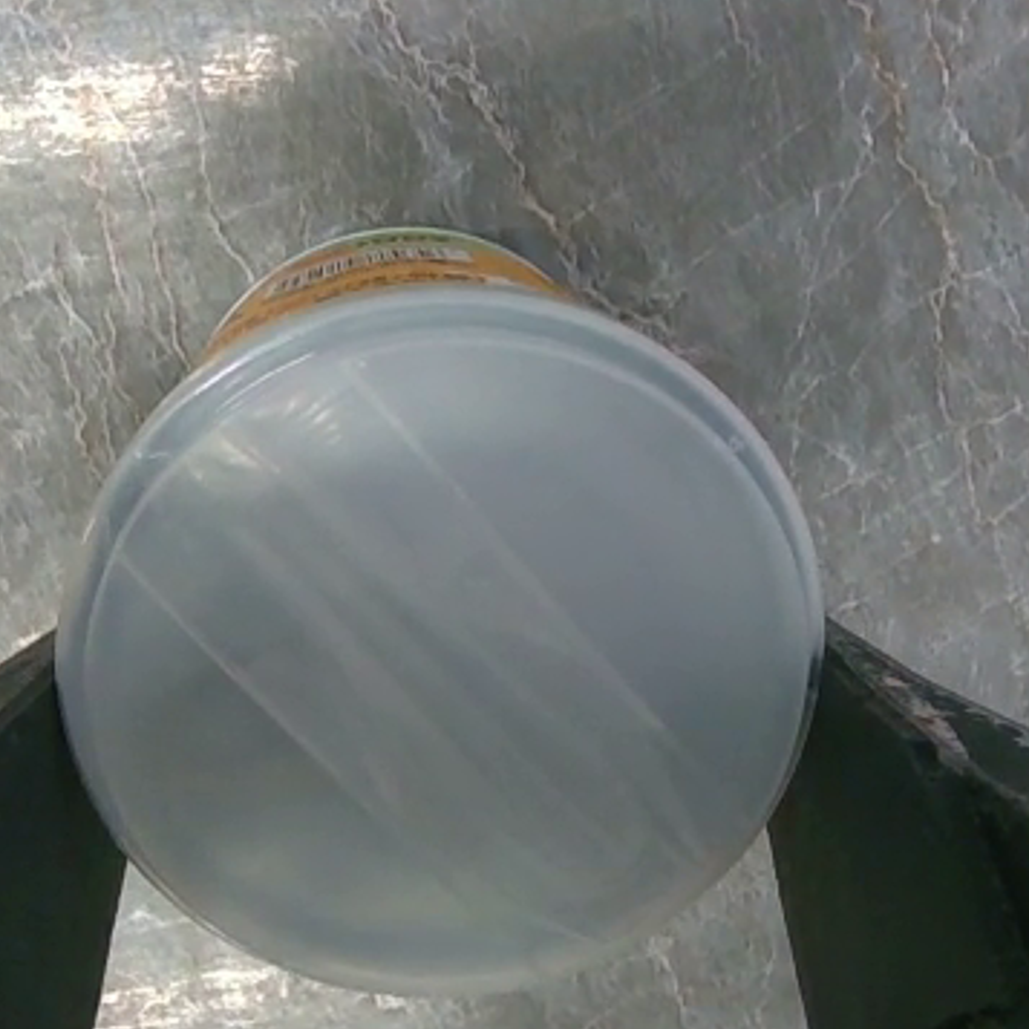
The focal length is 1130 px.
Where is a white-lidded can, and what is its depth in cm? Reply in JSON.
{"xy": [439, 632], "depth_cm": 10.6}
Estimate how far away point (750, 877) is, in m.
0.23
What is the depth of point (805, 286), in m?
0.19
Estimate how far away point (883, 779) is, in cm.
10.0
